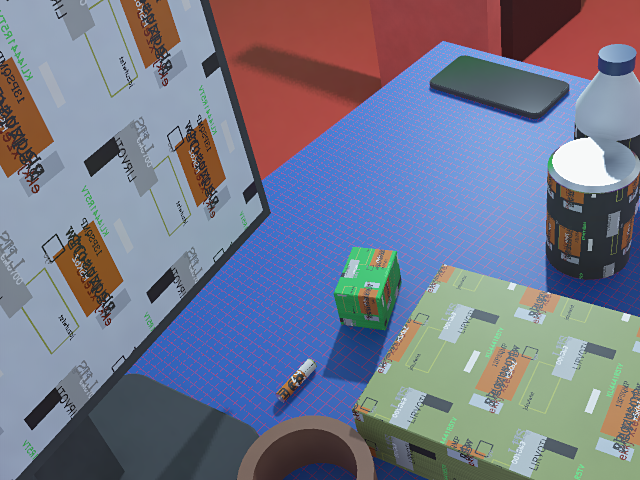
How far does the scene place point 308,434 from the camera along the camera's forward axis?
1.926 feet

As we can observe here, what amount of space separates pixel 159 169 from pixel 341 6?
8.709 ft

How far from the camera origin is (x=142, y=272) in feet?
1.873

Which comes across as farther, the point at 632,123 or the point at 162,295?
the point at 632,123

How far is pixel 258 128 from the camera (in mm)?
2525

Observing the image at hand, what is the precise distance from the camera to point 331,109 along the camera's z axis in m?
2.531

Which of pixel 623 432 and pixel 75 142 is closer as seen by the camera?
pixel 75 142

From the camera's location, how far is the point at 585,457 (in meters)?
0.514

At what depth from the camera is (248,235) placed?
672 millimetres

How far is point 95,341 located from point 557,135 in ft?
1.835

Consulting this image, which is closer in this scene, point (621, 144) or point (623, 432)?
point (623, 432)

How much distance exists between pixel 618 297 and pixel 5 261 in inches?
19.71

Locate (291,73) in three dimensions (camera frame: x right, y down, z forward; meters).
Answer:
(-0.101, -0.589, 2.746)

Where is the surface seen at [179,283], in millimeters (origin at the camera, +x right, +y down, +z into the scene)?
(-110, 34, 610)

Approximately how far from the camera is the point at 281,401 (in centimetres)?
66.3

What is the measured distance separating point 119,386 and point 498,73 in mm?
586

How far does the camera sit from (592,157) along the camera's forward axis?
656 millimetres
